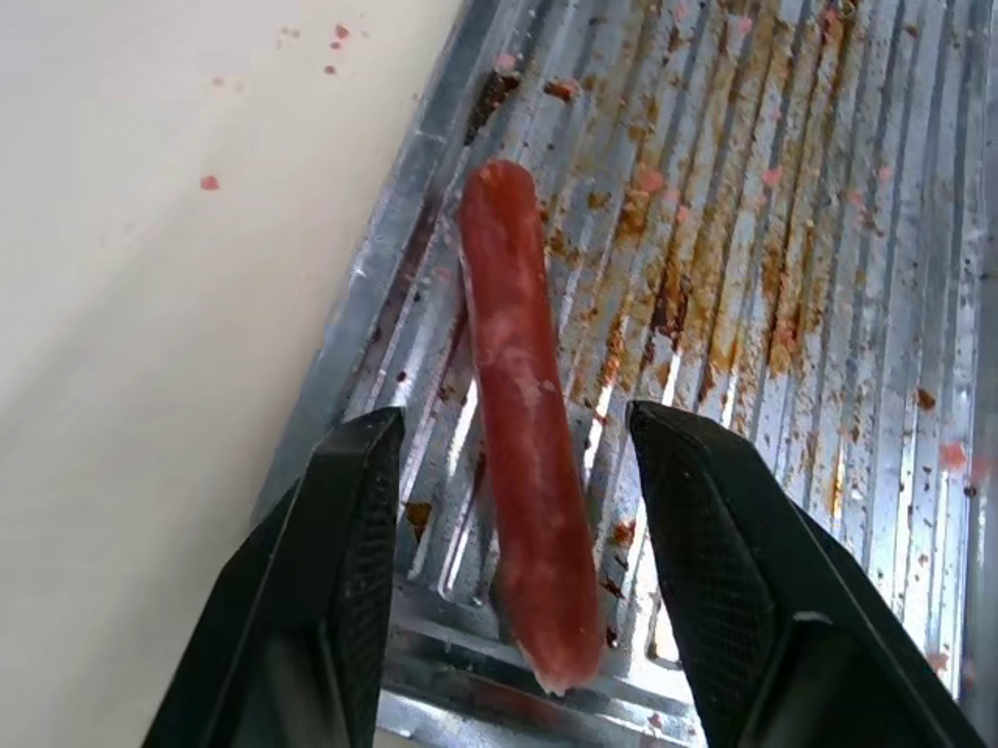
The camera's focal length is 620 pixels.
(1) As a diptych made by cutting this image in two, which panel shows the greasy tray at pixel column 788, row 292, left or right?
A. right B. left
Solution: A.
(2) Would a person facing the camera need to reach to their right to get the greasy tray at pixel column 788, row 292?
A. yes B. no
Solution: B.
